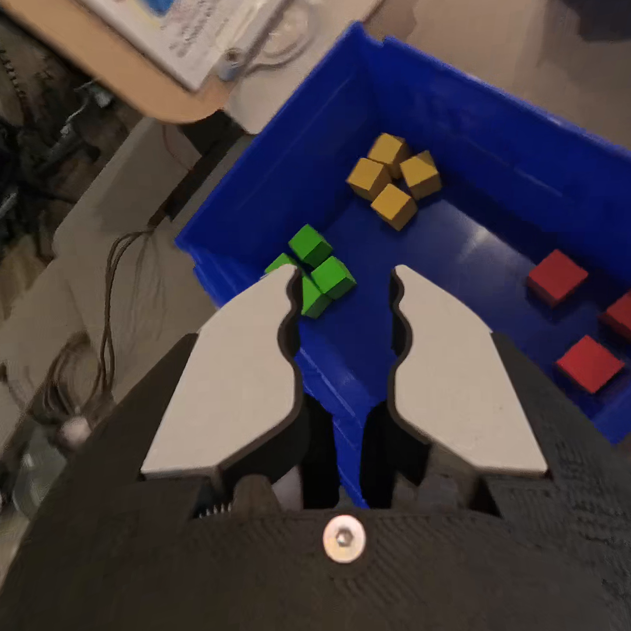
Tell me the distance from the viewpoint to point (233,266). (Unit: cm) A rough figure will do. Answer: 32
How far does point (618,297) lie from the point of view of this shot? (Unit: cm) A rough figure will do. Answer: 22
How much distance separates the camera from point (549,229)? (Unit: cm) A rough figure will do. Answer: 24
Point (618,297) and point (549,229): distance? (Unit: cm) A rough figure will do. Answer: 6
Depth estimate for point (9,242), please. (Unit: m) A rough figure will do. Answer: 2.27
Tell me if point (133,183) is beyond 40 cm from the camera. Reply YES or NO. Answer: YES
